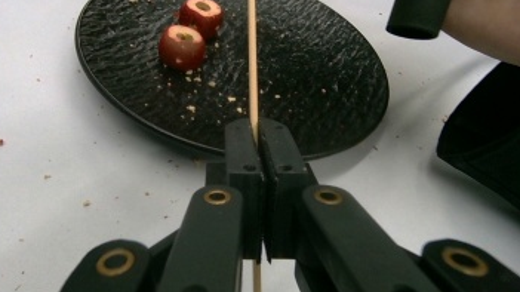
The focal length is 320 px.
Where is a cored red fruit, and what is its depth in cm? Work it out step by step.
Position in the image: (182, 43)
Endpoints: (159, 48), (205, 48)
Size in the image = 205 - 159 = 46 px
True size ≈ 2.8 cm
Depth = focal length × true size / size in the image = 320 × 2.8 / 46 = 19.5 cm
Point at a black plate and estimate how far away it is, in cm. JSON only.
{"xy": [323, 85], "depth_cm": 21.9}
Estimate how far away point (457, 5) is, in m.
0.15
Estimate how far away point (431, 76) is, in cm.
27.6
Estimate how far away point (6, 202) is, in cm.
13.9
